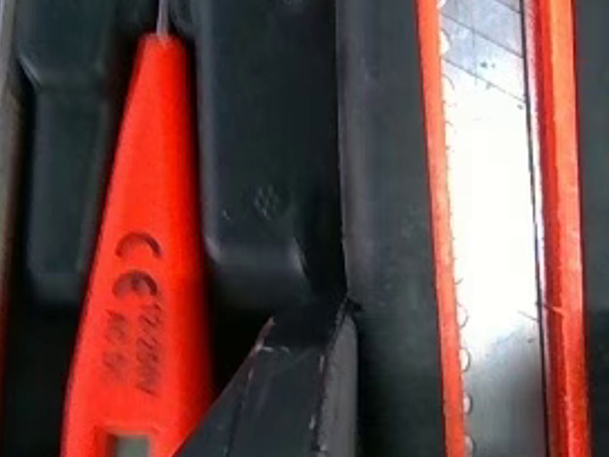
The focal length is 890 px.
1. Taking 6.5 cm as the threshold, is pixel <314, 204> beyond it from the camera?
yes
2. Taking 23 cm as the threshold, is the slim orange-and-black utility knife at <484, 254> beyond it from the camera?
no
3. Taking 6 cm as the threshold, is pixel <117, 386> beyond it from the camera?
yes
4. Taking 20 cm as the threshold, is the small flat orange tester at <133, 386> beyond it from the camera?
no
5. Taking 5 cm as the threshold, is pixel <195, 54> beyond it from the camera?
yes
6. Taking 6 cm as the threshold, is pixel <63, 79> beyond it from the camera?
yes
